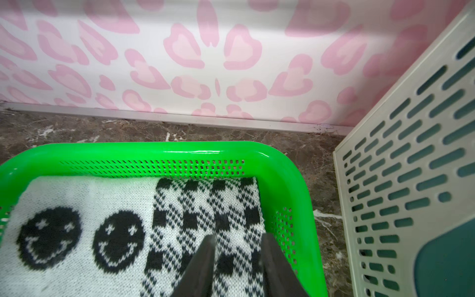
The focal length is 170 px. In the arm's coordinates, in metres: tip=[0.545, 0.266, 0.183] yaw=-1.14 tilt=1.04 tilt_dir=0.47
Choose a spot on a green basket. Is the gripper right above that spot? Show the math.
Green basket: at (230, 159)
Going straight down, the gripper lands at: (242, 253)
Error right in the picture: about -0.012 m
Error up in the picture: about 0.093 m
Picture right, in the arm's axes = (cos(yaw), sin(yaw)) = (cos(-1.14), sin(-1.14)) = (0.418, -0.909)
Picture up, in the arm's axes = (-sin(yaw), cos(yaw)) = (0.909, 0.418)
Move = error right * picture right + error up * picture up = -0.012 * (0.418, -0.909) + 0.093 * (0.909, 0.418) = (0.080, 0.050) m
New position = tip + move = (0.545, 0.266) + (0.080, 0.050) = (0.625, 0.316) m
Length of the move = sqrt(0.080^2 + 0.050^2) = 0.094 m
Lined up (within 0.02 m)? 0.094 >= 0.02, so no
